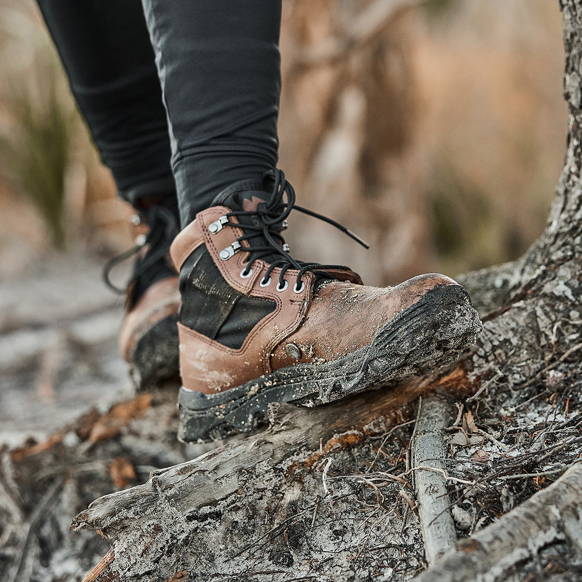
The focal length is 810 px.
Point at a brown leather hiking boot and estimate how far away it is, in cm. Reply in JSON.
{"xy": [293, 319], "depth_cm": 69.0}
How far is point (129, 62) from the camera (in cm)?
85.9
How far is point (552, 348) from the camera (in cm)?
72.4
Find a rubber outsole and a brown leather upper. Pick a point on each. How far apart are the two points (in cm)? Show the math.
Rubber outsole: pixel (341, 375), depth ≈ 65.9 cm
Brown leather upper: pixel (291, 316), depth ≈ 69.2 cm
Difference across the image ≈ 6.2 cm
Depth difference = 69.2 − 65.9 = 3.3 cm
Distance = √(difference across the image² + depth difference²) = √(6.2² + 3.3²) = 7.0 cm
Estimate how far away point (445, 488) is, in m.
0.596
